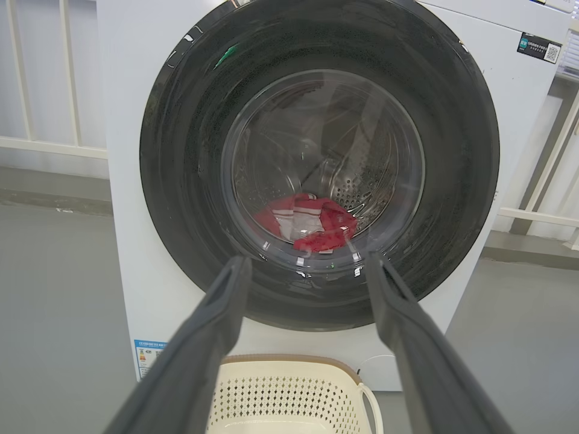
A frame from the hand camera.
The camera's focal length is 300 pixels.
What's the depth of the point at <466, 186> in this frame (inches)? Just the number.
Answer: 14.7
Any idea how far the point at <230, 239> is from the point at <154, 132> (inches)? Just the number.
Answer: 6.8
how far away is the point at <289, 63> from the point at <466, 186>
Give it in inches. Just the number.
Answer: 11.0
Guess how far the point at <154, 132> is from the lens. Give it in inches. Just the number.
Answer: 13.9
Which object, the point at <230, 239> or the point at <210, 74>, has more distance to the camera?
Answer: point at <230, 239>
